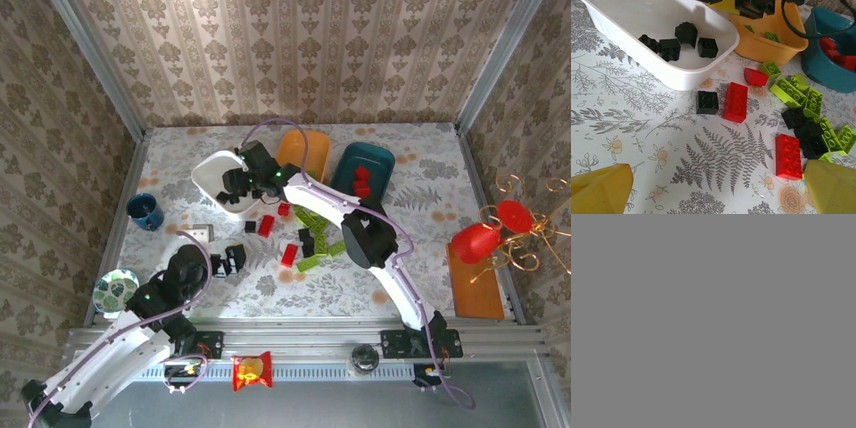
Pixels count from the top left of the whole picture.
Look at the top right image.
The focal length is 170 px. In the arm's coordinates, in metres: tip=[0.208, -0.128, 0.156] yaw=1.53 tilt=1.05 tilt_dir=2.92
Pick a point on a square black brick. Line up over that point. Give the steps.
Square black brick: pixel (707, 101)
Where the gripper would land: (682, 197)
Gap right in the image ≈ 0.023 m
Gap up in the image ≈ 0.128 m
Image right, in the arm's axes = (cos(yaw), sin(yaw)) = (cos(1.53), sin(1.53)) = (0.041, 0.999)
Image up, in the arm's axes = (-sin(yaw), cos(yaw)) = (-0.999, 0.041)
Move = gap right × image right + gap up × image up = 0.023 × (0.041, 0.999) + 0.128 × (-0.999, 0.041) = (-0.127, 0.028) m
Target = tip + move = (0.208, -0.128) + (-0.127, 0.028) = (0.081, -0.100) m
Length of the move = √((-0.127)² + 0.028²) = 0.130 m
Lined up before moving (within 0.02 m)? 0.130 ≥ 0.02, so no
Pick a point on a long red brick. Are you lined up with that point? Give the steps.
Long red brick: pixel (735, 101)
Where the gripper would land: (682, 197)
Gap right in the image ≈ 0.070 m
Gap up in the image ≈ 0.136 m
Image right, in the arm's axes = (cos(yaw), sin(yaw)) = (cos(1.53), sin(1.53)) = (0.041, 0.999)
Image up, in the arm's axes = (-sin(yaw), cos(yaw)) = (-0.999, 0.041)
Move = gap right × image right + gap up × image up = 0.070 × (0.041, 0.999) + 0.136 × (-0.999, 0.041) = (-0.133, 0.076) m
Target = tip + move = (0.208, -0.128) + (-0.133, 0.076) = (0.075, -0.052) m
Length of the move = √((-0.133)² + 0.076²) = 0.153 m
Lined up (within 0.02 m)? 0.153 ≥ 0.02, so no
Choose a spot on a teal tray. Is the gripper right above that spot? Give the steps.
Teal tray: pixel (820, 66)
Where the gripper would land: (682, 197)
Gap right in the image ≈ 0.261 m
Gap up in the image ≈ 0.245 m
Image right, in the arm's axes = (cos(yaw), sin(yaw)) = (cos(1.53), sin(1.53)) = (0.041, 0.999)
Image up, in the arm's axes = (-sin(yaw), cos(yaw)) = (-0.999, 0.041)
Move = gap right × image right + gap up × image up = 0.261 × (0.041, 0.999) + 0.245 × (-0.999, 0.041) = (-0.234, 0.271) m
Target = tip + move = (0.208, -0.128) + (-0.234, 0.271) = (-0.026, 0.143) m
Length of the move = √((-0.234)² + 0.271²) = 0.358 m
Lined up (within 0.02 m)? 0.358 ≥ 0.02, so no
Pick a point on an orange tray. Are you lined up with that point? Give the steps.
Orange tray: pixel (771, 42)
Where the gripper would land: (682, 197)
Gap right in the image ≈ 0.129 m
Gap up in the image ≈ 0.246 m
Image right, in the arm's axes = (cos(yaw), sin(yaw)) = (cos(1.53), sin(1.53)) = (0.041, 0.999)
Image up, in the arm's axes = (-sin(yaw), cos(yaw)) = (-0.999, 0.041)
Move = gap right × image right + gap up × image up = 0.129 × (0.041, 0.999) + 0.246 × (-0.999, 0.041) = (-0.240, 0.139) m
Target = tip + move = (0.208, -0.128) + (-0.240, 0.139) = (-0.032, 0.011) m
Length of the move = √((-0.240)² + 0.139²) = 0.277 m
Lined up (within 0.02 m)? 0.277 ≥ 0.02, so no
